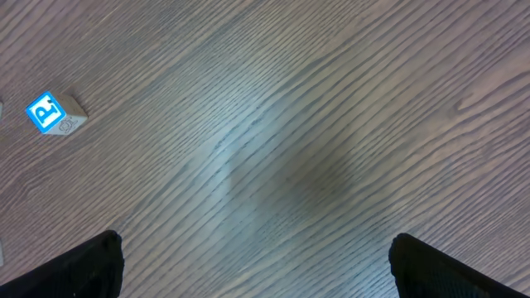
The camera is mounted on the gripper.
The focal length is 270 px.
Operator: Teleop check — nudging the hand 8cm forward, would it still be short of the blue-faced cube? Return a boolean.
Robot: True
Operator: The blue-faced cube is to the right of the end effector, true? Return a boolean.
Robot: False
